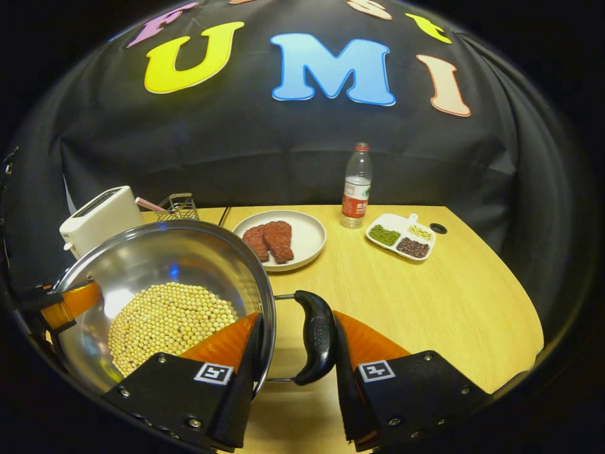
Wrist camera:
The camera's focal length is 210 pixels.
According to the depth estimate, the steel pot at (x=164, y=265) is 19.7 centimeters from the camera.
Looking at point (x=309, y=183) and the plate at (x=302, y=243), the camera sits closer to the plate at (x=302, y=243).
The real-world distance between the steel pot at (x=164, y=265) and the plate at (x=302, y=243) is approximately 29.2 centimeters.
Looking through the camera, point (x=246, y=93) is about 42.2 centimeters away.
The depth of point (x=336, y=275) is 35.9 centimeters.
